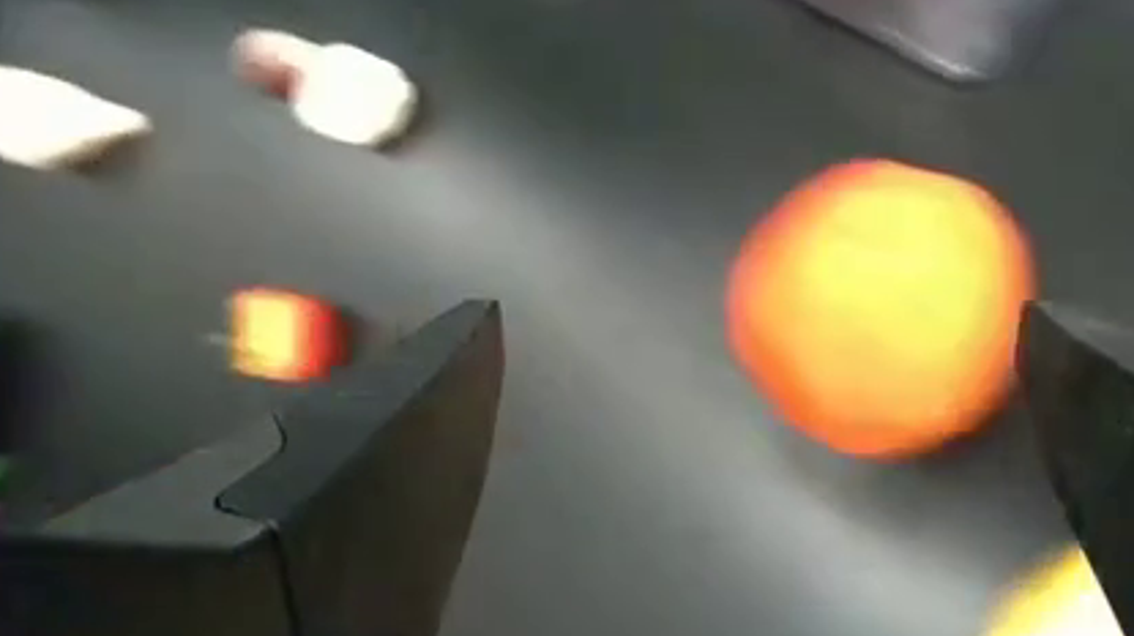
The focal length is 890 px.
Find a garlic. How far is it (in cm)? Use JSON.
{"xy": [25, 118], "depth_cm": 39.8}
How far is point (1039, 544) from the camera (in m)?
0.241
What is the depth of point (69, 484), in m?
0.376
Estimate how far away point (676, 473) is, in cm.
28.2
